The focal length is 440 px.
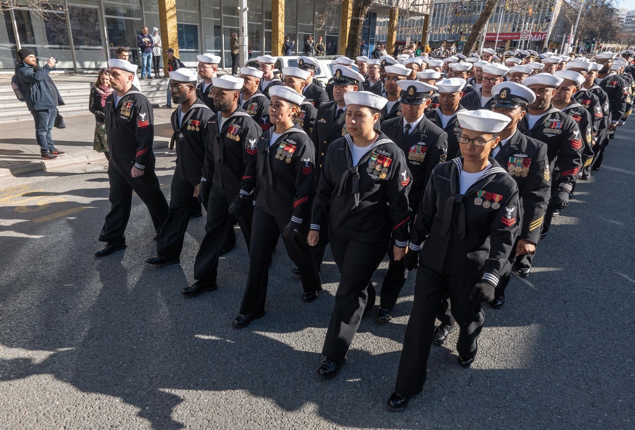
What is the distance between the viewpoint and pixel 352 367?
3.49 meters

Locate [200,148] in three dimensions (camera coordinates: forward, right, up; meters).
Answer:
(4.81, -1.27, 0.72)

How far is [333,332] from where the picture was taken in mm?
3359

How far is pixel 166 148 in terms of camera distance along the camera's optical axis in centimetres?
1023

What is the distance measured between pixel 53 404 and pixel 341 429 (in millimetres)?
1983

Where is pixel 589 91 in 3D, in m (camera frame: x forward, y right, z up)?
(7.21, 4.46, 2.01)

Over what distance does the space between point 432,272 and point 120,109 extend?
383 cm

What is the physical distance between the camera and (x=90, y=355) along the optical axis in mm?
3516

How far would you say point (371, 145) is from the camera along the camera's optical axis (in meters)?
3.37

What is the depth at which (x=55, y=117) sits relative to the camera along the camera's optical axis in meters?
9.08

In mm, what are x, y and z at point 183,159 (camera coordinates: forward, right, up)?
(4762, -1446, 601)

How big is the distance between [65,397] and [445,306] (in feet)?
9.77

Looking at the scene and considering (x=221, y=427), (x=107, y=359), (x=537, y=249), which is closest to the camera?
(x=221, y=427)

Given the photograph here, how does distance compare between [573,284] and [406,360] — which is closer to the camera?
[406,360]

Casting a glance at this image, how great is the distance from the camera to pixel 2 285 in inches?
175

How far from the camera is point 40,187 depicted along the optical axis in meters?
7.36

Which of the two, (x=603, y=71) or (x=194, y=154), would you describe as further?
(x=603, y=71)

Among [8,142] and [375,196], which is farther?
[8,142]

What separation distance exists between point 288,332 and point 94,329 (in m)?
1.70

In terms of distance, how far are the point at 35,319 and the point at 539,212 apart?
4.51m

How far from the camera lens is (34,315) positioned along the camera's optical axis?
4.00m

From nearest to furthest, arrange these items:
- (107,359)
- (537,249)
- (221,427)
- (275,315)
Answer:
(221,427) → (107,359) → (275,315) → (537,249)

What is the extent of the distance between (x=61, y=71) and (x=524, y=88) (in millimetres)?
18839
